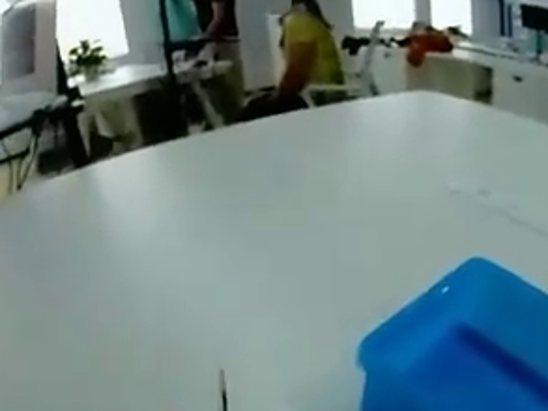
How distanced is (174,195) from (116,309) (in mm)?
215

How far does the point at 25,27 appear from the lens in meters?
0.628

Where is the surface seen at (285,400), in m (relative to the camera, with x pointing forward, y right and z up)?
(0.206, 0.009, -0.111)

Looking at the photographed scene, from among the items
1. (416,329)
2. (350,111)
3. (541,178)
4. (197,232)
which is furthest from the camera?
(350,111)

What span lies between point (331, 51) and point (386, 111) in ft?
3.976

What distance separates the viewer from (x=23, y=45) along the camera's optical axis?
2.107 ft

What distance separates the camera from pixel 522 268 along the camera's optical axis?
0.304m

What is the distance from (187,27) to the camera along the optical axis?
1.587m

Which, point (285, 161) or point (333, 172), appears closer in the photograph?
point (333, 172)

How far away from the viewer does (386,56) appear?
113.55 inches

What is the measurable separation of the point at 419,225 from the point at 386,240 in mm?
48

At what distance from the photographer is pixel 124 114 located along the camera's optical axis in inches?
108.22

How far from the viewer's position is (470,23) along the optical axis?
5.653 metres

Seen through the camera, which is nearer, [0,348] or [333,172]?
[0,348]

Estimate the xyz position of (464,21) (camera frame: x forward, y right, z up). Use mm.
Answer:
(5629, 3293, 3147)

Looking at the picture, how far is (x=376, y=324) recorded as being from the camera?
0.260m

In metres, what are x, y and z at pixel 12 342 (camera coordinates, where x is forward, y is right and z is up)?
(0.246, -0.203, -0.105)

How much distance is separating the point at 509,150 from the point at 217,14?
2107mm

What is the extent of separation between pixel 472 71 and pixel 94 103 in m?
3.059

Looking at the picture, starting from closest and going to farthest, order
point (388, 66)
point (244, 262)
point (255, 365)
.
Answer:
point (255, 365)
point (244, 262)
point (388, 66)

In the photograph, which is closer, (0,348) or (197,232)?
(0,348)

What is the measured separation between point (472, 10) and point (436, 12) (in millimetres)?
716

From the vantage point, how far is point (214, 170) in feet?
1.791
